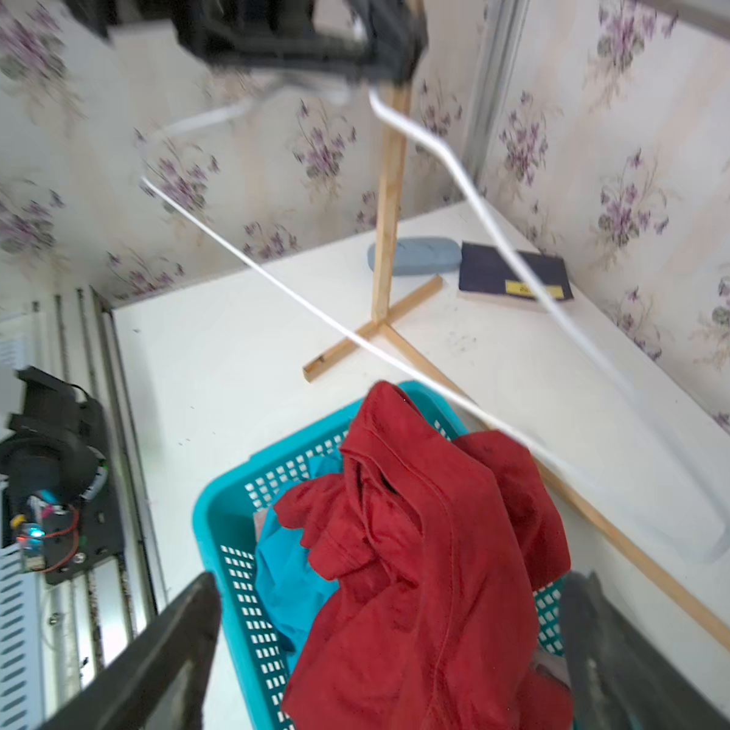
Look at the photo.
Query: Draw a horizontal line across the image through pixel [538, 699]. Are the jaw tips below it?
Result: No
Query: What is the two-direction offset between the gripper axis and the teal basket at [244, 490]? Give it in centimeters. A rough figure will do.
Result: Left 14 cm, then down 19 cm
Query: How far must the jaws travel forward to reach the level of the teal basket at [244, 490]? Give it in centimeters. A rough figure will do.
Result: About 23 cm
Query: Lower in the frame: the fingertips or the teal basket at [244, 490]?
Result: The fingertips
